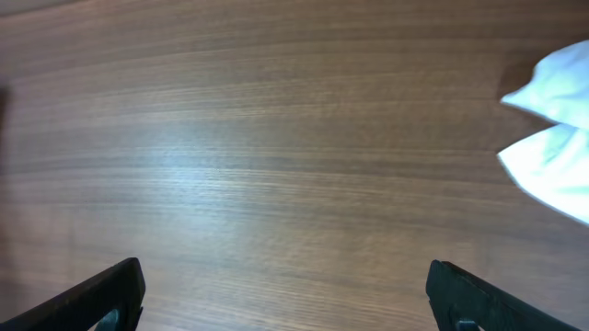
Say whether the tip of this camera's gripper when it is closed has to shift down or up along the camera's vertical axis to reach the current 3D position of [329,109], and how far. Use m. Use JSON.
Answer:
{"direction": "up", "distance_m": 0.088}

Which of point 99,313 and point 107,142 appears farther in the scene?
point 107,142

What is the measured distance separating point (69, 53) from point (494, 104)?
0.504 m

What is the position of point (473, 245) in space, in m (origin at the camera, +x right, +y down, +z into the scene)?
(0.148, 0.065, 0.241)

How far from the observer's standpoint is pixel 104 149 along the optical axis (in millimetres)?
363

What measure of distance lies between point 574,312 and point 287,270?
0.725 ft

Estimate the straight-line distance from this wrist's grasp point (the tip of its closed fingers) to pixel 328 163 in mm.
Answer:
194

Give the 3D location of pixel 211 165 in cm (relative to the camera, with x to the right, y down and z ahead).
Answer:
(-8.5, 0.0, 31.8)

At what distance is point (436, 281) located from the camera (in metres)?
0.091

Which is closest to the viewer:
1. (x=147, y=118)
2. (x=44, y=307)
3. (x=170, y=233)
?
(x=44, y=307)

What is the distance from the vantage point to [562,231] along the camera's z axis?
0.225m

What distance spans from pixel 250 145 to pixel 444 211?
18.9cm

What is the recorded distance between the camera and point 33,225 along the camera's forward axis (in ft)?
1.255

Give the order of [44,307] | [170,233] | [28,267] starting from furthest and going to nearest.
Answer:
[28,267], [170,233], [44,307]

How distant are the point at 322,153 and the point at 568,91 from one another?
19.1cm

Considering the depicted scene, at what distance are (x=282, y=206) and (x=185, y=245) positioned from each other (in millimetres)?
117

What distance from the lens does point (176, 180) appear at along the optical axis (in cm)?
32.8

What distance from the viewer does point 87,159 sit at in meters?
0.369

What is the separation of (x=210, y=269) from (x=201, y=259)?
0.015 m

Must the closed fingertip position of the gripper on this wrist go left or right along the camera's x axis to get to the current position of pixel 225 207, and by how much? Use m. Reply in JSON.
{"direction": "left", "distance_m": 0.067}

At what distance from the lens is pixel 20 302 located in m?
0.373

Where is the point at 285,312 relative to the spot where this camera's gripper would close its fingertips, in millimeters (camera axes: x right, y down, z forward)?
(-5, 103, 183)

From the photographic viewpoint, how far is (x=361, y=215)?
269mm

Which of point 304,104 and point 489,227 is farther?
point 304,104

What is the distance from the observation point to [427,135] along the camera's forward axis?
261mm

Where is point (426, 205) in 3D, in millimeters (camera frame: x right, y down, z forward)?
(115, 35, 254)
